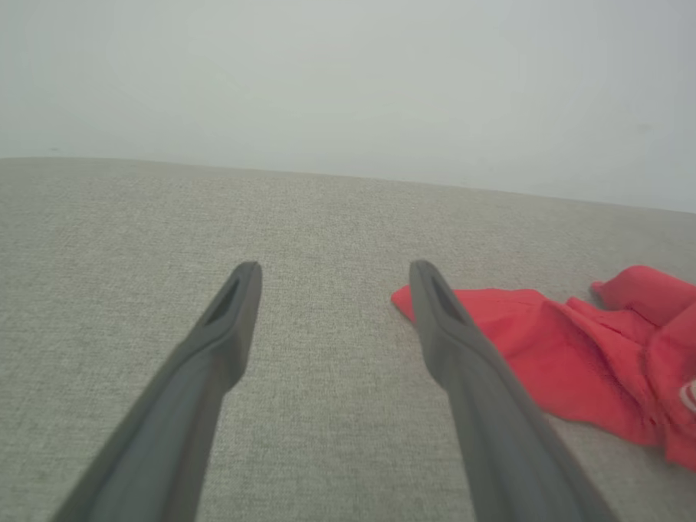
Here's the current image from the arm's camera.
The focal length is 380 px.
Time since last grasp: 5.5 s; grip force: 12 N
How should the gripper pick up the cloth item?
Pinch a raised fold gently and lift slowly so the fabric doesn't slip or snag.
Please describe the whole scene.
Two dark grey gripper fingers reach over a grey, fabric-like surface with a plain pale background behind it. A crumpled red cloth lies on the right, partly behind one finger and running out of the frame. The rest of the surface looks empty.
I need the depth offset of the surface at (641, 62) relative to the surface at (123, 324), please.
0.311 metres
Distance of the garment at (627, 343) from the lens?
0.188 metres
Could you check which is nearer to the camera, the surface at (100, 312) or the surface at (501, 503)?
the surface at (501, 503)
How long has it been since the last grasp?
5.5 s
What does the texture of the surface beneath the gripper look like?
Fine, woven-looking speckles
